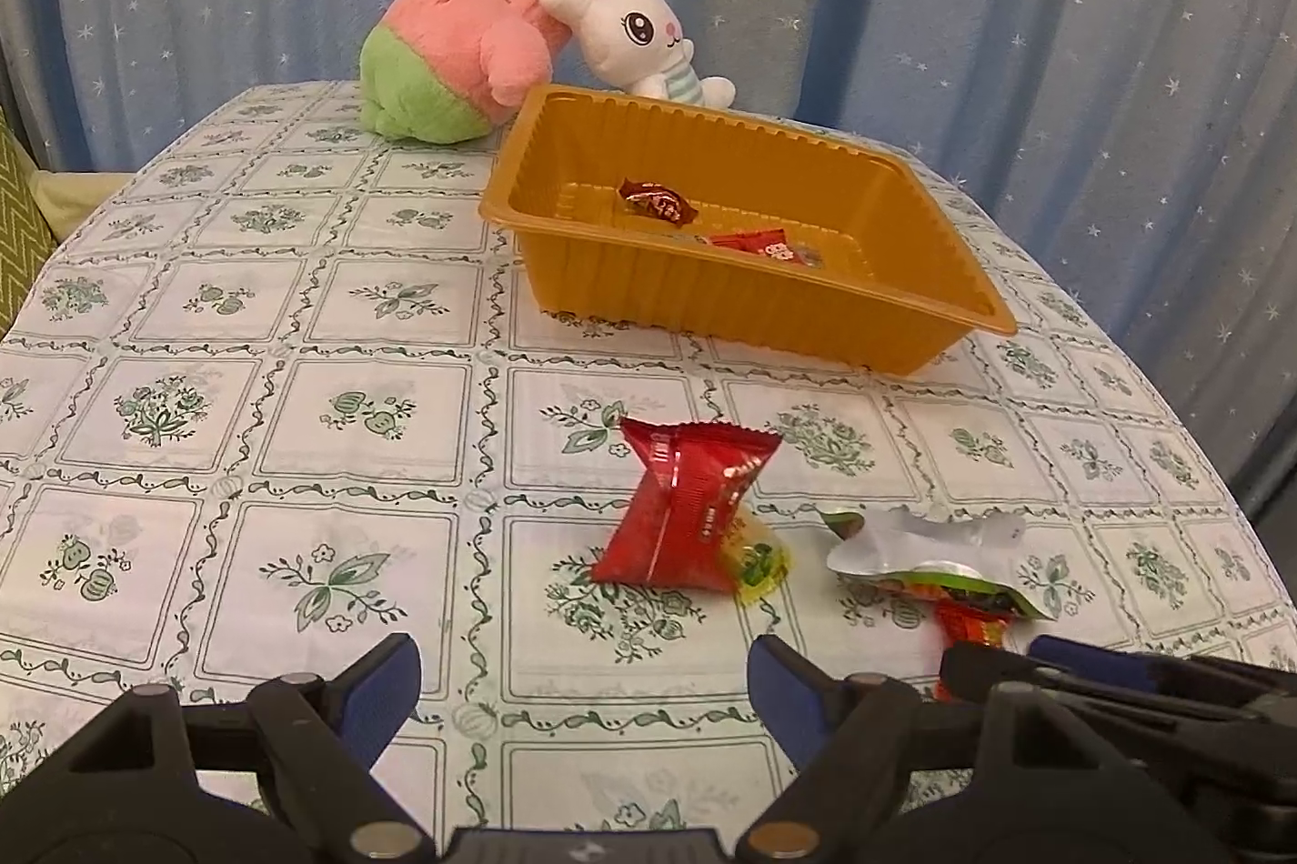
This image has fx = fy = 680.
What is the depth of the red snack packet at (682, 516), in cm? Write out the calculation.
Physical size ≈ 5.4 cm
Opposite edges: (669, 586), (701, 423)
Size in the image = sqrt((701 - 669)^2 + (586 - 423)^2) = 166 px
Distance = focal length * physical size / size in the image = 680 * 5.4 / 166 = 22.1 cm
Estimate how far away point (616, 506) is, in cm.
25.6
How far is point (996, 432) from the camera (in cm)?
32.3
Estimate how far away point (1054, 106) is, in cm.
63.1
